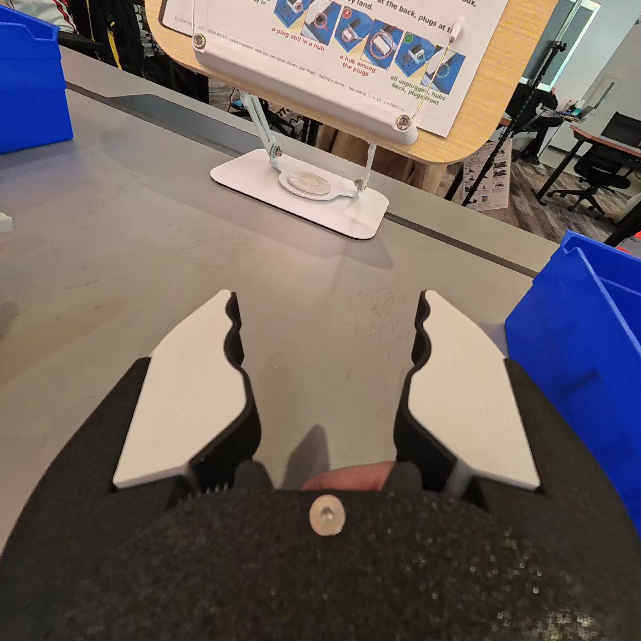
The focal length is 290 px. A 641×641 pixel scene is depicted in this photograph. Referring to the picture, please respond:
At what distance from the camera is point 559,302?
219mm

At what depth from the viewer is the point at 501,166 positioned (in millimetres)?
1882

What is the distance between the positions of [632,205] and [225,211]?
539.5 cm

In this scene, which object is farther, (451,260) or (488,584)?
(451,260)

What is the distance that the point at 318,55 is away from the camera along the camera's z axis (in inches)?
10.04

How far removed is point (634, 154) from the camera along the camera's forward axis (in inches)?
107.61

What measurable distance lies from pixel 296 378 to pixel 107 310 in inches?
5.44

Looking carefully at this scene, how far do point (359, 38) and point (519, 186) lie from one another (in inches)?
180.48

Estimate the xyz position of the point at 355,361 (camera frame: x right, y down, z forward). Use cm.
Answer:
(2.7, 3.2, 22.8)

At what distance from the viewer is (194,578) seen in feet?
0.145

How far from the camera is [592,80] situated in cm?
432.0

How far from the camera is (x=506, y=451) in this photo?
6.3cm

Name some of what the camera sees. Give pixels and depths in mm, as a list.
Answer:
- blue bin [602,378]: 156 mm

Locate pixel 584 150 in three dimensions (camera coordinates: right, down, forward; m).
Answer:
(4.245, -2.743, 4.518)

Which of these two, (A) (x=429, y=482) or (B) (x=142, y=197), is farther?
(B) (x=142, y=197)

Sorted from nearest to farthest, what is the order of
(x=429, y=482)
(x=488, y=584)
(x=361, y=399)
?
(x=488, y=584)
(x=429, y=482)
(x=361, y=399)

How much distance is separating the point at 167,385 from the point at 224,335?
0.90 inches

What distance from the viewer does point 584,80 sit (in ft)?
14.233
